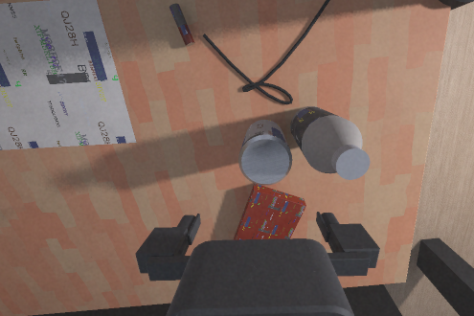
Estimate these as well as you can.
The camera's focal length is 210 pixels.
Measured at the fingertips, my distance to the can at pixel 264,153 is 9.8 cm.
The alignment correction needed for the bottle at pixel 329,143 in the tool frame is 7.2 cm to the right and 4.7 cm up.
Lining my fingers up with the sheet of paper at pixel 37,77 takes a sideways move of 34.6 cm to the left.
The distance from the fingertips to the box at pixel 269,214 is 23.0 cm.
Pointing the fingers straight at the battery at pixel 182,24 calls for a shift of 10.4 cm to the left and 18.4 cm up.
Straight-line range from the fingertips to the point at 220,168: 23.4 cm.
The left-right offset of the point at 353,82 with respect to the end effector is 15.4 cm to the right.
